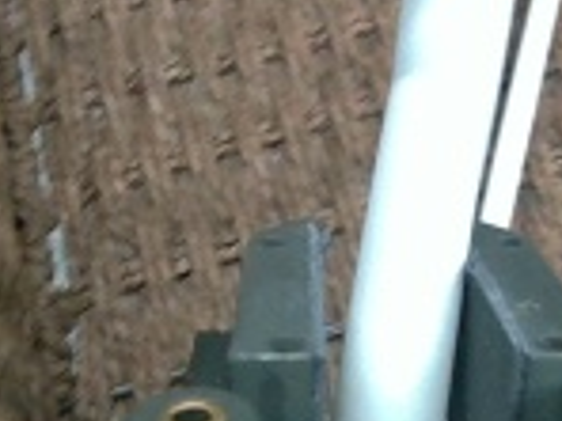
- point (89, 248) observed depth: 7.7 inches
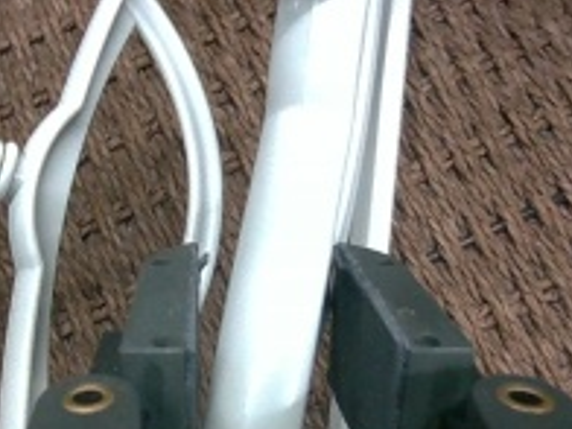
- point (553, 412) observed depth: 2.8 inches
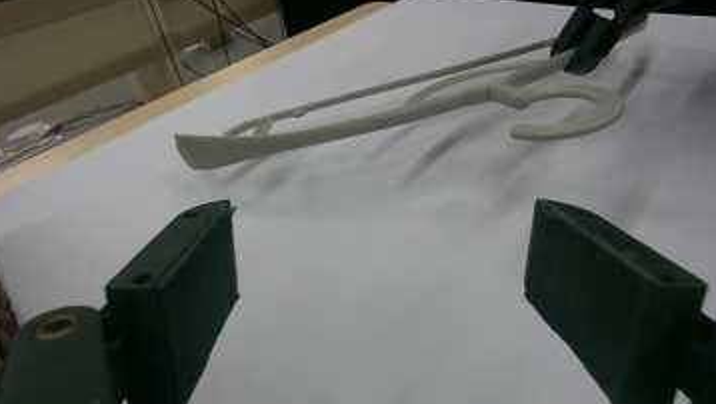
- point (305, 65) observed depth: 19.2 inches
